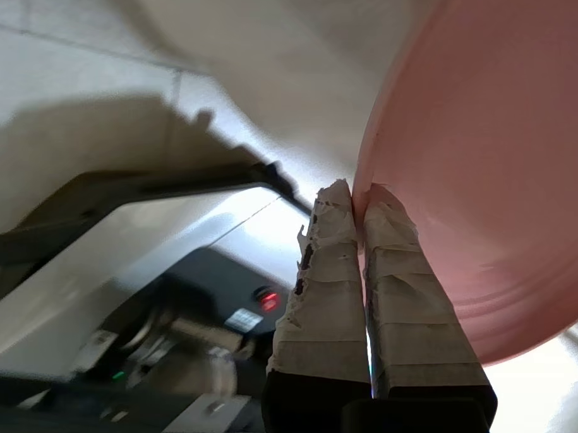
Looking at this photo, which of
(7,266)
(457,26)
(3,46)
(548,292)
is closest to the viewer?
(457,26)

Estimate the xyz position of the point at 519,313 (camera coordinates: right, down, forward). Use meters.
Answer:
(0.111, 0.047, 0.188)

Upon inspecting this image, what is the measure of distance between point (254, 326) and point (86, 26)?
1.482ft

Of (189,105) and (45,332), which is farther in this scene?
(189,105)

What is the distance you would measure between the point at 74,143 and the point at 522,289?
608mm

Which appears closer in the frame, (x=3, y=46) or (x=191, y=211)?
(x=191, y=211)

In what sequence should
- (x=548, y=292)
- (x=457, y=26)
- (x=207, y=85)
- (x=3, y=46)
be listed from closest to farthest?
(x=457, y=26) < (x=548, y=292) < (x=3, y=46) < (x=207, y=85)

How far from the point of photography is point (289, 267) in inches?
20.79

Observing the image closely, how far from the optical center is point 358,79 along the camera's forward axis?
20.9cm

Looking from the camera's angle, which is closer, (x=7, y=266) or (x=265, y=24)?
(x=265, y=24)

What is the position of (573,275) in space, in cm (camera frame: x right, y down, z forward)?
(14.2, 2.9, 19.2)

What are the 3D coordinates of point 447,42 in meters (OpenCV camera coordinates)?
(0.051, -0.056, 0.129)

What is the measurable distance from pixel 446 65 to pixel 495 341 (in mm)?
125

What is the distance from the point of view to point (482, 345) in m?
0.179

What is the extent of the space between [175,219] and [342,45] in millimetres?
310

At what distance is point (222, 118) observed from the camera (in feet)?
2.207

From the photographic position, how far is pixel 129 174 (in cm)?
65.6

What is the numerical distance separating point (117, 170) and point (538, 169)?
603mm

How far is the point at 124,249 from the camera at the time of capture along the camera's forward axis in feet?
1.477

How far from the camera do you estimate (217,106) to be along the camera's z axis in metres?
0.662

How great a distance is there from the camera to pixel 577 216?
0.189 meters

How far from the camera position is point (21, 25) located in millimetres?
531

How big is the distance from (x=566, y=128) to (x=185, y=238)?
0.381m
